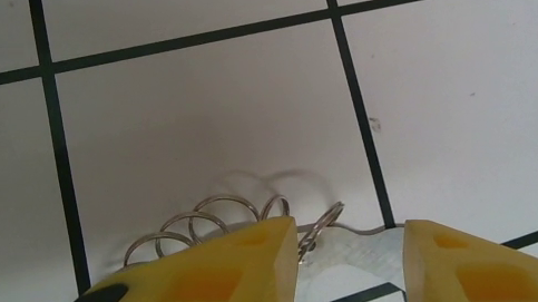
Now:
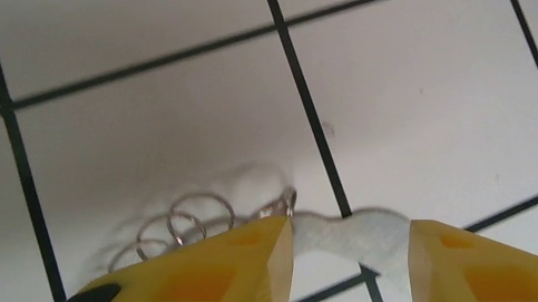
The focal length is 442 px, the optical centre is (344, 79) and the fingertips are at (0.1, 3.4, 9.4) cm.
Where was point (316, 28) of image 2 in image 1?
[371, 18]
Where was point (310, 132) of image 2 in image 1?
[356, 128]
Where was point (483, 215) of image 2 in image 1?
[528, 232]
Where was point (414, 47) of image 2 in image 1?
[469, 48]
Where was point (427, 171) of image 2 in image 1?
[474, 182]
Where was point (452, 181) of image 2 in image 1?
[499, 194]
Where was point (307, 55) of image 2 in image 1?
[360, 46]
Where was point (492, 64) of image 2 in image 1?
out of view
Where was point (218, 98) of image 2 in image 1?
[263, 83]
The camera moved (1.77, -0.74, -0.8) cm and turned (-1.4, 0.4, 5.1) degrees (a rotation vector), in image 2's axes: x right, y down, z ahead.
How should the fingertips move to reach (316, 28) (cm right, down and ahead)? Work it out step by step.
Match in image 1: (371, 18)
Lens distortion: small
Without the rotation = (371, 18) rotated by (1.4, -0.4, -5.1) degrees = (362, 5)
Shift in x = 362 − 316 = 46 px
Pixels from centre = 362 − 344 = 18 px
Depth = (focal length × move right − pixels from centre × move ahead) ÷ shift = (442 × 1.77 − 18 × (-0.8)) ÷ 46 = (782.34 − (-14.4)) ÷ 46 = 796.74 ÷ 46 = 17.3 cm
Right of the camera = (x − centre x) × depth ÷ focal length = (316 − 344) × 17.3 ÷ 442 = -1.1 cm
Down from the camera = (y − centre y) × depth ÷ focal length = (28 − 79) × 17.3 ÷ 442 = -2.0 cm
Offset = (right, down, depth) − fingertips = (-1.1, -2.0, 17.3) − (0.1, 3.4, 9.4) = (-1.2, -5.4, 7.9) cm
Would closing now pinch that exact spot? no
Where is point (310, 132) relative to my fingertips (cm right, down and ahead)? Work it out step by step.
Match in image 1: (356, 128)
Lens distortion: small
Without the rotation = (356, 128) rotated by (1.4, -0.4, -5.1) degrees = (357, 116)
Shift in x = 357 − 310 = 47 px
Pixels from centre = 357 − 344 = 13 px
Depth = (focal length × move right − pixels from centre × move ahead) ÷ shift = (442 × 1.77 − 13 × (-0.8)) ÷ 47 = (782.34 − (-10.4)) ÷ 47 = 792.74 ÷ 47 = 16.9 cm
Right of the camera = (x − centre x) × depth ÷ focal length = (310 − 344) × 16.9 ÷ 442 = -1.3 cm
Down from the camera = (y − centre y) × depth ÷ focal length = (132 − 79) × 16.9 ÷ 442 = 2.0 cm
Offset = (right, down, depth) − fingertips = (-1.3, 2.0, 16.9) − (0.1, 3.4, 9.4) = (-1.4, -1.4, 7.5) cm
Would closing now pinch that exact spot? no
